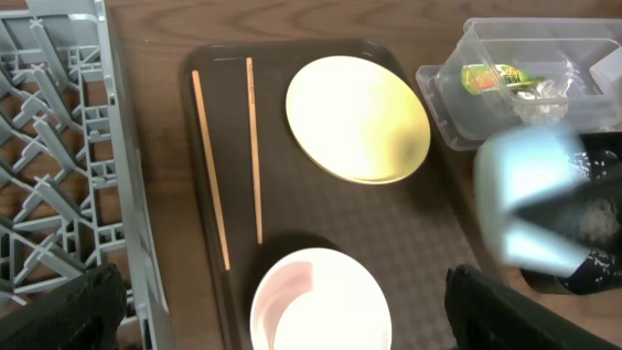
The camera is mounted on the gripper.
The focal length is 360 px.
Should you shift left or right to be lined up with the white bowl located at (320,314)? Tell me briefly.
To reach the white bowl located at (320,314), the hand has to go right.
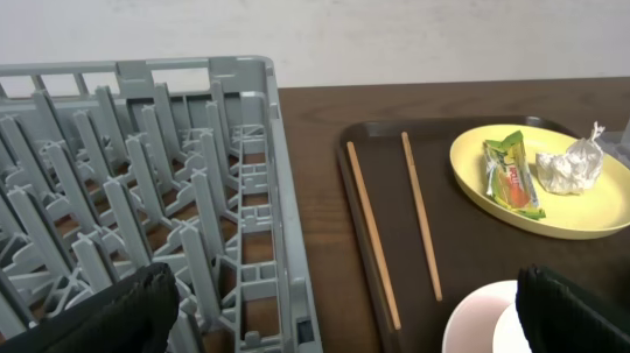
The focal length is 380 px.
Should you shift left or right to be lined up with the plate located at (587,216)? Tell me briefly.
To reach the plate located at (587,216), the hand has to go right.
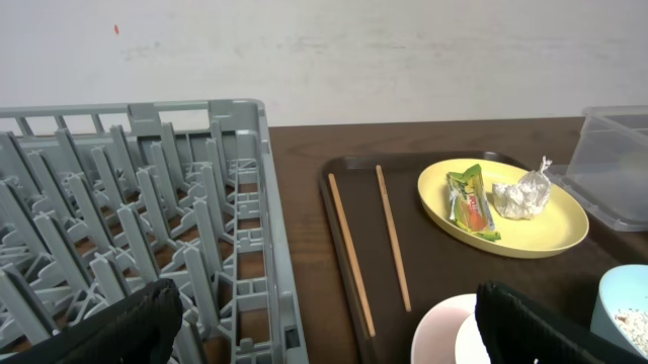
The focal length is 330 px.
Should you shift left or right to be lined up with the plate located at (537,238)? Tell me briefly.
To reach the plate located at (537,238), the hand has to go right.
